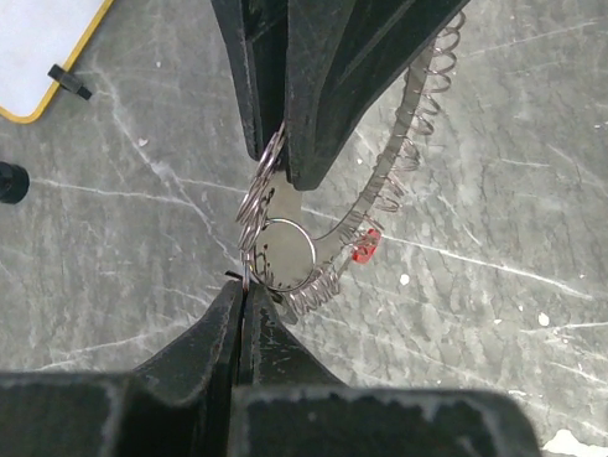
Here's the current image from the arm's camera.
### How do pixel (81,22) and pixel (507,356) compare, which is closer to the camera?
pixel (507,356)

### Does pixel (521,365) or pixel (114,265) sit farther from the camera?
pixel (114,265)

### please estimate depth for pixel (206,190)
around 42.0 cm

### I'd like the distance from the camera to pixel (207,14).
around 44.6 cm

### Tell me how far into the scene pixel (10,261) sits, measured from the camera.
around 46.8 cm

